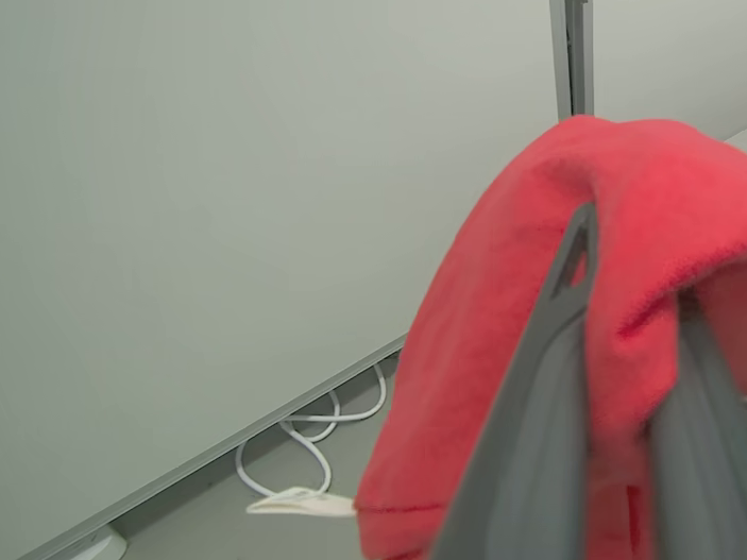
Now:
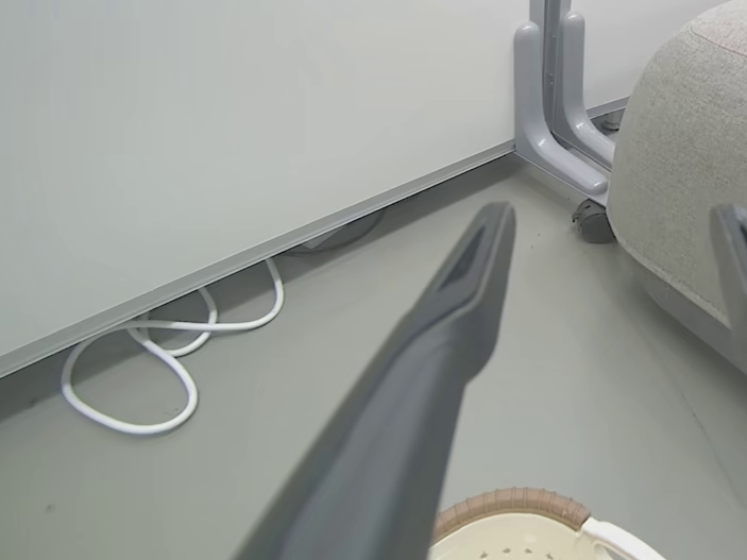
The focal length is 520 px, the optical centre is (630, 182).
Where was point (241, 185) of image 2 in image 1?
[356, 315]
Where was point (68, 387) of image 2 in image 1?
[240, 468]
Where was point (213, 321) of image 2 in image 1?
[337, 413]
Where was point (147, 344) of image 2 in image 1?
[292, 433]
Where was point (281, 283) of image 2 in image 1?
[383, 379]
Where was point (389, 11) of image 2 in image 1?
[454, 176]
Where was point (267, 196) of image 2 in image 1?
[374, 319]
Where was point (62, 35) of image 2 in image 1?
[244, 240]
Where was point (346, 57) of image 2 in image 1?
[426, 215]
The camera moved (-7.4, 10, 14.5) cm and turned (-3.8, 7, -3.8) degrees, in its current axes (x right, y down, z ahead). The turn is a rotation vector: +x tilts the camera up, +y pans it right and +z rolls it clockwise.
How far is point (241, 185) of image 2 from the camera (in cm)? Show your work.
Same point in image 1: (356, 315)
Lens distortion: too large to triangulate
Estimated depth ≈ 47.7 cm
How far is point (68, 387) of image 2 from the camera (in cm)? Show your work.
Same point in image 1: (240, 468)
Lens distortion: too large to triangulate
Estimated depth ≈ 44.5 cm
